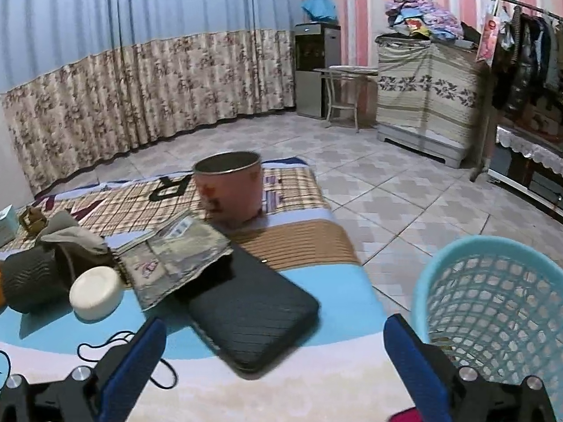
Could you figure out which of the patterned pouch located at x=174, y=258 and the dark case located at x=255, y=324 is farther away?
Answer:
The patterned pouch
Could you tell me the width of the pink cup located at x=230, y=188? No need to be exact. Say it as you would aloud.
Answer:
Three inches
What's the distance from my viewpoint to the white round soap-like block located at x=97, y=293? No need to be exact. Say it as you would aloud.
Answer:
Eight inches
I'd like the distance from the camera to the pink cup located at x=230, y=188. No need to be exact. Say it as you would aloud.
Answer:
Eleven inches
